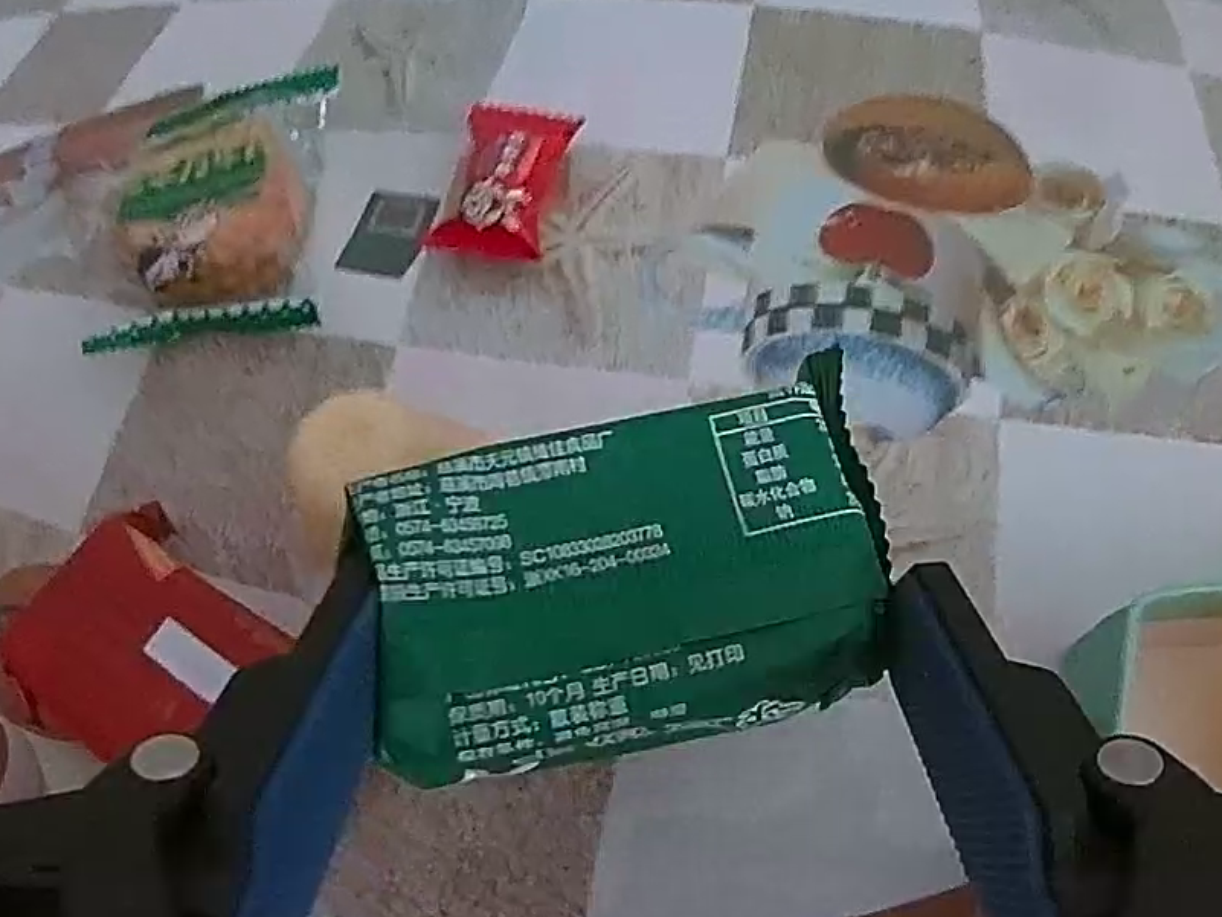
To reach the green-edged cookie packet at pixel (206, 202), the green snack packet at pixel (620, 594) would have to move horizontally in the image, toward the left.
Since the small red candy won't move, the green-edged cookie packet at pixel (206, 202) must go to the right in the image to meet it.
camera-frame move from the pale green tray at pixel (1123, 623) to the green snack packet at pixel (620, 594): 8.0 centimeters to the left, 1.6 centimeters up and 2.3 centimeters back
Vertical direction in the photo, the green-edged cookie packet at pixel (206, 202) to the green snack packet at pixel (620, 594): down.
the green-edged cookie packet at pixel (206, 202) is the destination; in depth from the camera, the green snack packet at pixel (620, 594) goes farther
